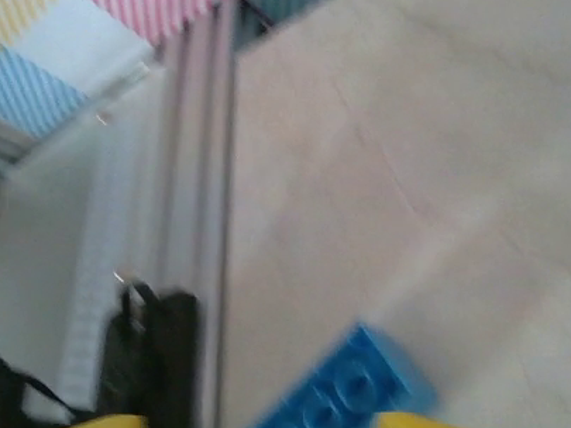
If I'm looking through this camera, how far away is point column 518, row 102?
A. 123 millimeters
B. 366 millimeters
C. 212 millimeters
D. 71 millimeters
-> C
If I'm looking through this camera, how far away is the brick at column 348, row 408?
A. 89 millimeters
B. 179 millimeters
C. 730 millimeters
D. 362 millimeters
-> B
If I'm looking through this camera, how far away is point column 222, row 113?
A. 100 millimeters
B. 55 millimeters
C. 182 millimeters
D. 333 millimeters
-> D
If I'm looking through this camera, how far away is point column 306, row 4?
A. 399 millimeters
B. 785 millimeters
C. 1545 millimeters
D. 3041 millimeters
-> A
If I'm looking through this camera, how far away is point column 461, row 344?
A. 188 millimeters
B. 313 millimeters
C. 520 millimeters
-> A
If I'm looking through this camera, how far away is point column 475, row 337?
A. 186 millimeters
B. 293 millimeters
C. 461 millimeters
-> A
